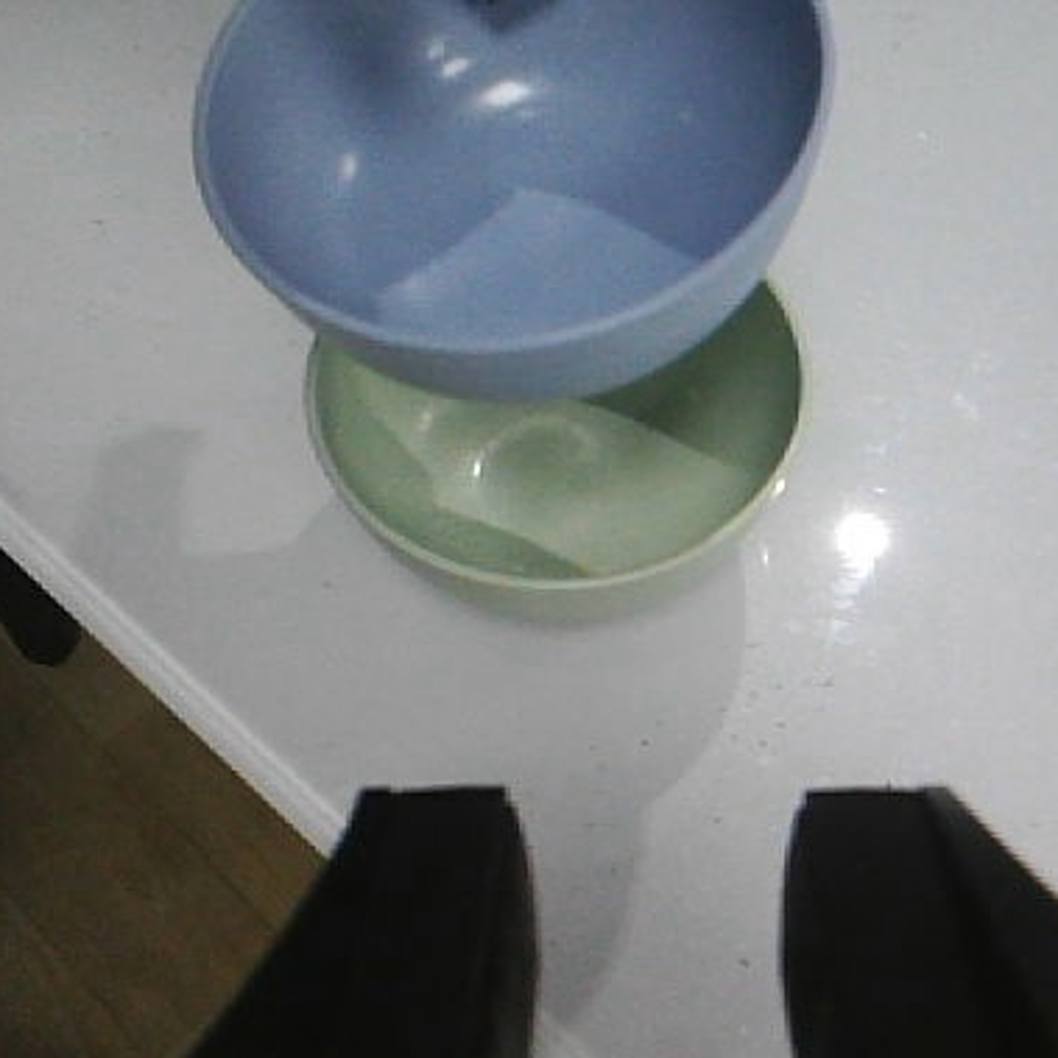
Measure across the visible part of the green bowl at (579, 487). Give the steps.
Real span ≈ 11.9 cm
Edges: (336, 480), (795, 419)
Apparent span = √((795 - 336)² + (480 - 419)²) = 463 px
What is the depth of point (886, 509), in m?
0.412
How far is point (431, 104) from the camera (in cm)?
34.6
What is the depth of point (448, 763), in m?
0.367
